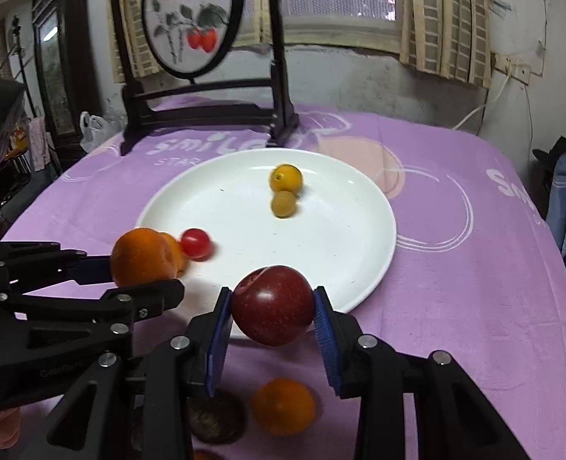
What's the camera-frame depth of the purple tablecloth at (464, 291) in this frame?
18.6 cm
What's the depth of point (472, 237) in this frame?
22.6 cm
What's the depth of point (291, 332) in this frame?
10.2 cm
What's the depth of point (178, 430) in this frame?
4.0 cm
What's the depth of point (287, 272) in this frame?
11.0 cm
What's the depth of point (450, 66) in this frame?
53.9 cm
